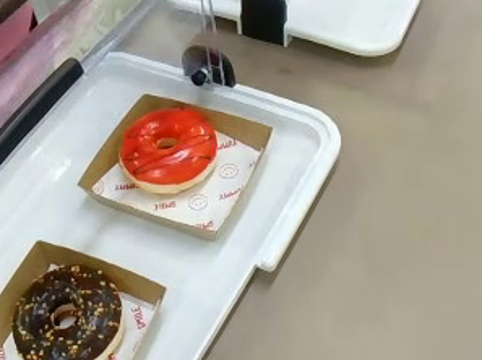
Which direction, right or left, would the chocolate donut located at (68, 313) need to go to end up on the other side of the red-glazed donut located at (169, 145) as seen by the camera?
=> right
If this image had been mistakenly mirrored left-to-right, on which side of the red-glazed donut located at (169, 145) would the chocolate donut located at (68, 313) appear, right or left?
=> right
